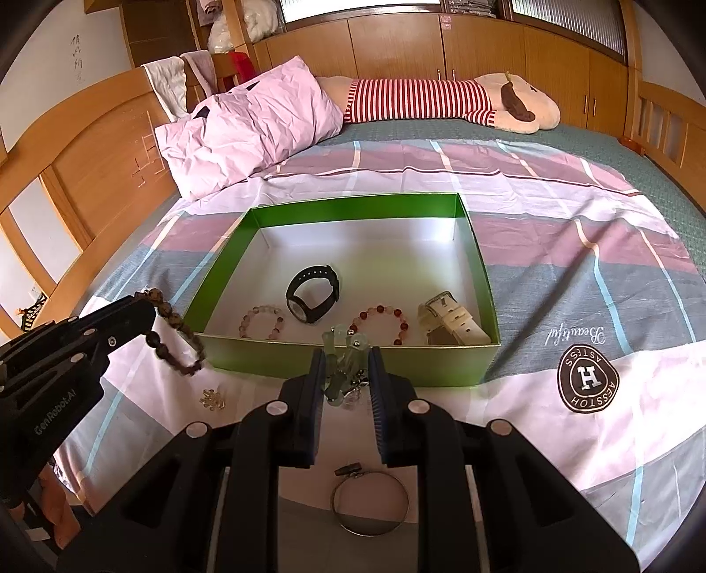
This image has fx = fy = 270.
If you measured from the camera, would the spot at pixel (411, 493) or the spot at pixel (404, 179) be closer? The spot at pixel (411, 493)
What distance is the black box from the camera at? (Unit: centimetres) I can't see the black box here.
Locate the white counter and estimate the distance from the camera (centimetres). I'd need a view that shows the white counter, and this one doesn't.
Point to the small gold charm. (212, 399)
Where in the image do you see a cream watch, and how far from the camera (in centimetres)? (455, 323), 19.2cm
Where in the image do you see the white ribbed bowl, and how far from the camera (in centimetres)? No white ribbed bowl in view, so I can't say.
In this picture, how far from the camera is the spot at pixel (309, 439)? (Unit: centimetres) 6.9cm
Give a pixel on a black watch, and its distance along the optical axis in centimetres. (313, 291), 32.2cm
Is there a green tray in view? Yes or no? Yes
